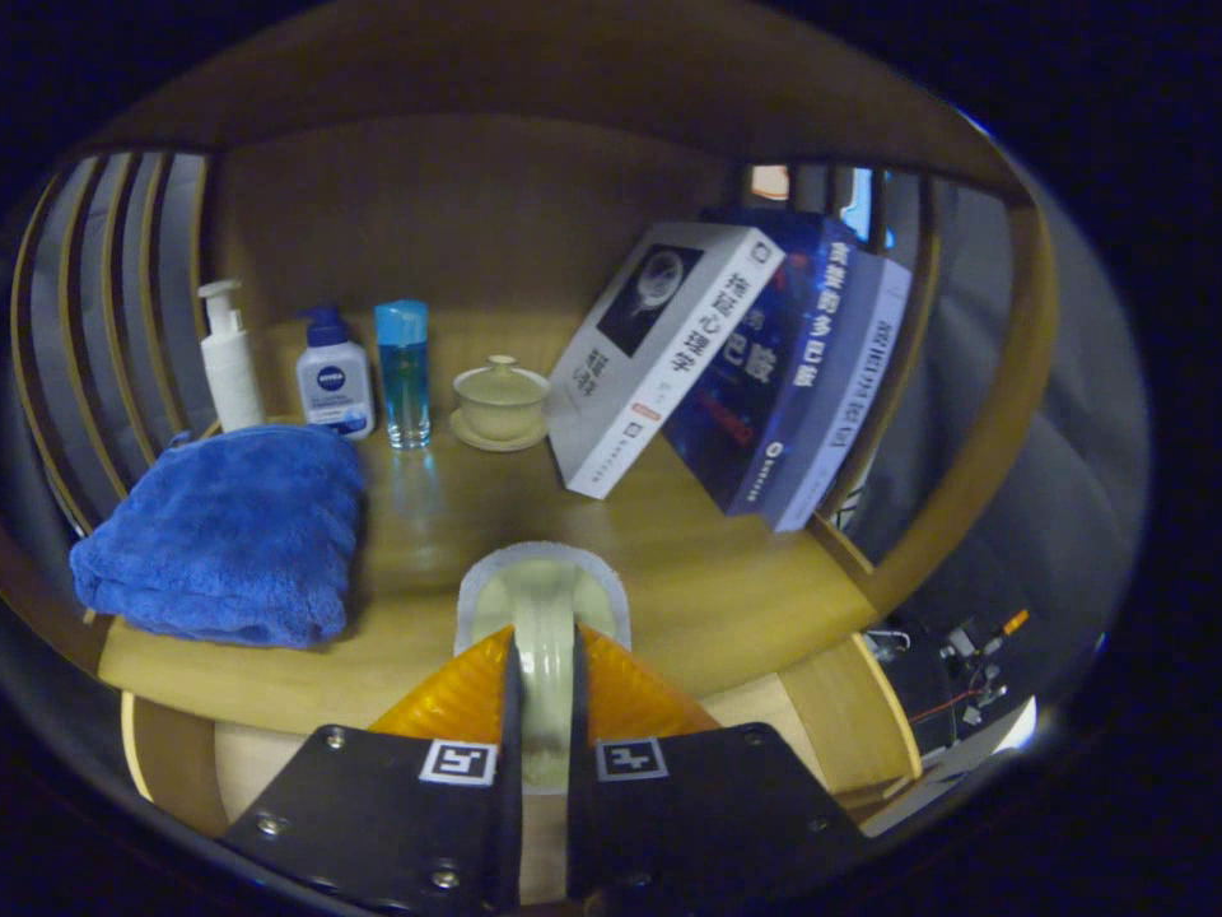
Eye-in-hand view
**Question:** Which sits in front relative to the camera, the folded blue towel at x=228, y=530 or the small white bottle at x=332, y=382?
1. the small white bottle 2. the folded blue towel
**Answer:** 2.

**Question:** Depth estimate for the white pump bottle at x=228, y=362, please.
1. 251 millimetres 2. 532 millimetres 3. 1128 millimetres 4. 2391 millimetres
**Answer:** 1.

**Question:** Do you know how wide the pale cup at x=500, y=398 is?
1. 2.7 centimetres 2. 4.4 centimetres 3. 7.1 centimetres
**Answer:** 3.

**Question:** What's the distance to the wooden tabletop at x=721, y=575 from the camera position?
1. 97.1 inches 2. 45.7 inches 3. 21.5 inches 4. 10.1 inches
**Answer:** 4.

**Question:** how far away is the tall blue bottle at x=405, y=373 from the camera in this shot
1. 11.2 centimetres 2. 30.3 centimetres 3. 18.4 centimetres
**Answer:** 2.

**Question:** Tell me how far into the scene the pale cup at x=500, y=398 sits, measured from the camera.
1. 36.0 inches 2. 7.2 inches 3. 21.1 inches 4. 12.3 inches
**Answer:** 4.

